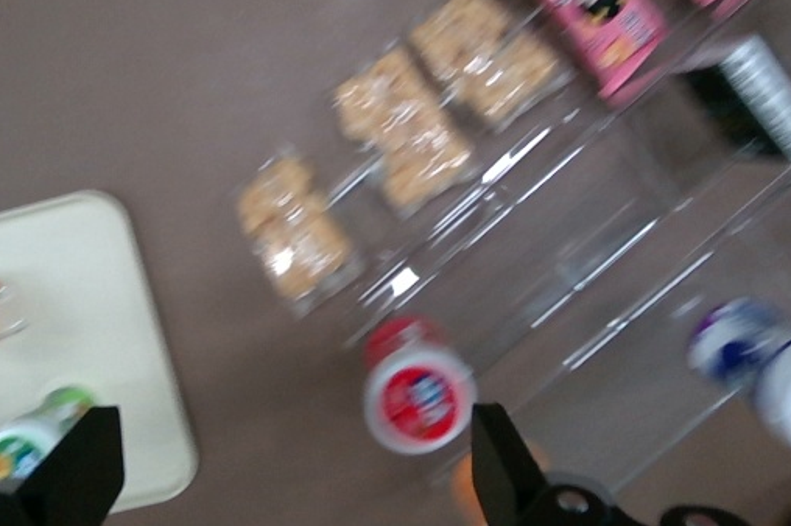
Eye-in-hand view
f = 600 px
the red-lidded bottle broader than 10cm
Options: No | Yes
No
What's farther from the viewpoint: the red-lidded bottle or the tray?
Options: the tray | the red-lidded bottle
the tray
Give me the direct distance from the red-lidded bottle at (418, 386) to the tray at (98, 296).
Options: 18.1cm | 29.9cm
29.9cm
